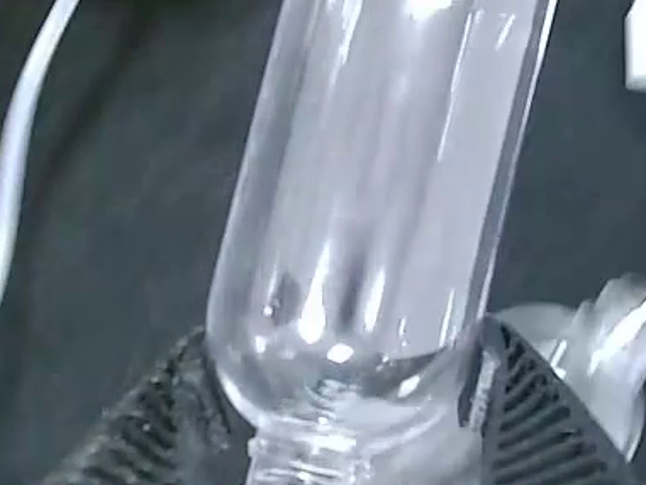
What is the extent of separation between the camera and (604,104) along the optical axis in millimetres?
187

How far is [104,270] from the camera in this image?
0.564 feet

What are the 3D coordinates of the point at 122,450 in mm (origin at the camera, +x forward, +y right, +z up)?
(102, -26, -27)

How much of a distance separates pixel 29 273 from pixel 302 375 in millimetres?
73

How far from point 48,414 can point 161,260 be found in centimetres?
4.1

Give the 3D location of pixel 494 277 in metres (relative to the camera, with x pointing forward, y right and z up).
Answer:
(0.183, 0.041, -0.008)

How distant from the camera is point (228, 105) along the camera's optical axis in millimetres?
175

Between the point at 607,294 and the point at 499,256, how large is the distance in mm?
28

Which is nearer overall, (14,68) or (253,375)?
(253,375)

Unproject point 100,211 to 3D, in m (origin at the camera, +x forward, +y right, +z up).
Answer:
(0.172, -0.048, 0.007)

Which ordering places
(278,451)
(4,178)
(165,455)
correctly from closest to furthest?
(165,455), (278,451), (4,178)

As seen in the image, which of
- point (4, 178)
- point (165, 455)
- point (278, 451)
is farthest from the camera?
point (4, 178)

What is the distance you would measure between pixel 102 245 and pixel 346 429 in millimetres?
74

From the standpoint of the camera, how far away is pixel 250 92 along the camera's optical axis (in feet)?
0.58

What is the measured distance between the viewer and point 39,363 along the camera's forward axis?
0.17 metres

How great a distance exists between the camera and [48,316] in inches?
6.71

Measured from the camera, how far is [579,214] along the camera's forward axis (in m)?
0.19

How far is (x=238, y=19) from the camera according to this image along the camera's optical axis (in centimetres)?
17.5

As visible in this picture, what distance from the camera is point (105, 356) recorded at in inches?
6.76

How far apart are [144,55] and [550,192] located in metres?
0.10

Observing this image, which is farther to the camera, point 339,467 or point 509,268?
point 509,268

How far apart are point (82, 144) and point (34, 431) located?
62 millimetres
